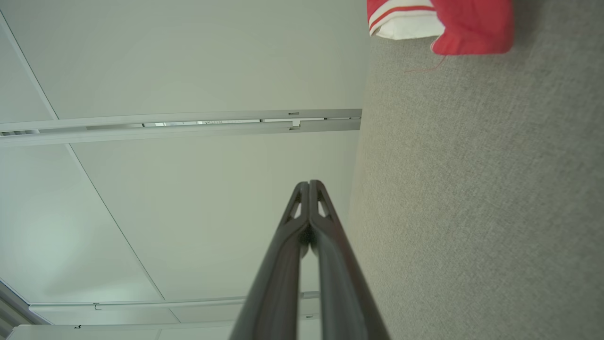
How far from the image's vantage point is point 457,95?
0.590 feet

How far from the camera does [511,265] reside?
0.141 meters

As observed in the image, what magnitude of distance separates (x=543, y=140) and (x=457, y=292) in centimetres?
13.7

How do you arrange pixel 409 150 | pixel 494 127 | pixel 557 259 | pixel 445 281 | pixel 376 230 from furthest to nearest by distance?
pixel 376 230 > pixel 409 150 > pixel 445 281 > pixel 494 127 > pixel 557 259

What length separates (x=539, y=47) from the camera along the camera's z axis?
11.8 centimetres

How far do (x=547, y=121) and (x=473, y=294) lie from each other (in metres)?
0.133

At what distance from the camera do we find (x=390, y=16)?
0.205m

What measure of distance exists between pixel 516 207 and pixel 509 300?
62 millimetres

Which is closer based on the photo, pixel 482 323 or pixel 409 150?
pixel 482 323

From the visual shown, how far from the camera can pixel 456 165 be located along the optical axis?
0.184m

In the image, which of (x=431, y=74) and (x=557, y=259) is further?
(x=431, y=74)

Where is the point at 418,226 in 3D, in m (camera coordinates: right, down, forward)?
(0.123, 0.063, 0.241)

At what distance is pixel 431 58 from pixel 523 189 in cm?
14.0

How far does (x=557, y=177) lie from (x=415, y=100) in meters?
0.149

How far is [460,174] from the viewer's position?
0.180 metres

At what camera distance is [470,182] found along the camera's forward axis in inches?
6.69

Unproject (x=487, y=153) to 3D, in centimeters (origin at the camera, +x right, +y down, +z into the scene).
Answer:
(12.7, -0.9, 15.5)

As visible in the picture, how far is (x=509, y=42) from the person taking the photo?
11.5cm

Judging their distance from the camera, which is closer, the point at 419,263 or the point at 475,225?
the point at 475,225

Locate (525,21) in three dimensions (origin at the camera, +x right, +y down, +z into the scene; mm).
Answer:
(127, -82, 123)

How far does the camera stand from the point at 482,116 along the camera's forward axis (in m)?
0.158

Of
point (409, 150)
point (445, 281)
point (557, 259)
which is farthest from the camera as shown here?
point (409, 150)

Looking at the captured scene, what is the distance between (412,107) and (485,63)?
95mm
